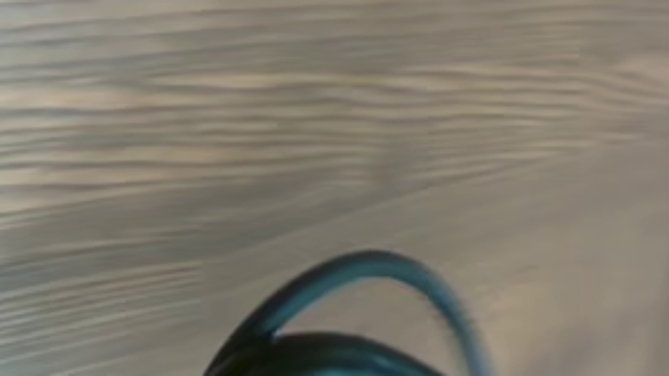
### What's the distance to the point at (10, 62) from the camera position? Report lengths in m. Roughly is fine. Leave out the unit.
0.27

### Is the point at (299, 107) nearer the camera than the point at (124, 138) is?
No.

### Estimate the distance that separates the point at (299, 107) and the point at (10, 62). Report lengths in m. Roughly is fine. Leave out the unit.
0.16

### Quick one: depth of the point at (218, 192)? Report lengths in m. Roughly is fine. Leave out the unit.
0.37

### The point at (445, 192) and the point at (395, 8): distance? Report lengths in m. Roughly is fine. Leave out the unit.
0.14

